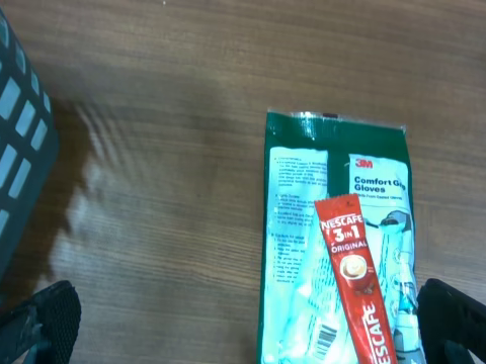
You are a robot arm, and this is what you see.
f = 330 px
Projected onto the approach axis, the distance from the fingertips to the barcode @ (327, 332) comes to 0.084 meters.
The lateral move that lines the hand up with the barcode @ (327, 332) is 0.052 meters right.
The package @ (334, 156) is positioned to the gripper's right.
For the fingertips to be even with the package @ (334, 156), the arm must advance 0.202 meters.
